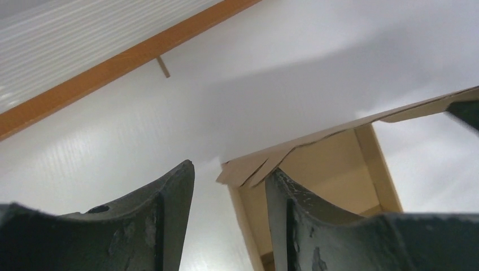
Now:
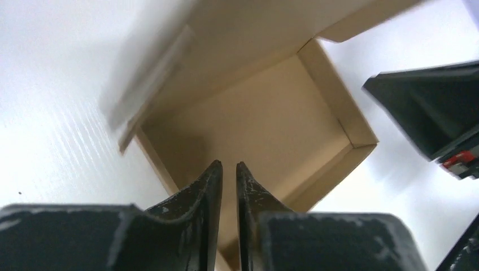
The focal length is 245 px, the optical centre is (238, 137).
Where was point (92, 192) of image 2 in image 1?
[204, 232]
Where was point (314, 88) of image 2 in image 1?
[363, 160]
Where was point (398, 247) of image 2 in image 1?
on the gripper
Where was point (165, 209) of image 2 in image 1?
on the gripper
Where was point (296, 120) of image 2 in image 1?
[344, 187]
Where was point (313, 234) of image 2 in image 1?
on the gripper
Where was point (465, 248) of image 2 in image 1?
out of view
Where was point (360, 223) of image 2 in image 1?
on the gripper
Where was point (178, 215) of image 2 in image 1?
on the gripper
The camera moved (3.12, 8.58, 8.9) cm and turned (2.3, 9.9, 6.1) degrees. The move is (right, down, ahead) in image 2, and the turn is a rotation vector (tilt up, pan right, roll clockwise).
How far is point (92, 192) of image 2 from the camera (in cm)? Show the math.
Same point in image 1: (204, 232)
Lens distortion: small
Without the rotation = (204, 232) rotated by (-2.3, -9.9, -6.1) degrees = (170, 253)
Parallax in x = 170 - 92 = 78 px
Pixels from centre = 170 - 238 = -68 px
Depth = (focal length * move right - pixels from centre * move ahead) / parallax = (245 * 3.12 - (-68) * 8.9) / 78 = (764.4 - (-605.2)) / 78 = 1369.6 / 78 = 17.6 cm
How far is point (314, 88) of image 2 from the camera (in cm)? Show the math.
Same point in image 1: (363, 160)
Lens distortion: small
Without the rotation = (363, 160) rotated by (-2.3, -9.9, -6.1) degrees = (316, 158)
Parallax in y = 158 - 88 = 70 px
Pixels from centre = 158 - 137 = 21 px
Depth = (focal length * move down - pixels from centre * move ahead) / parallax = (245 * 8.58 - 21 * 8.9) / 70 = (2102.1 - 186.9) / 70 = 1915.2 / 70 = 27.4 cm
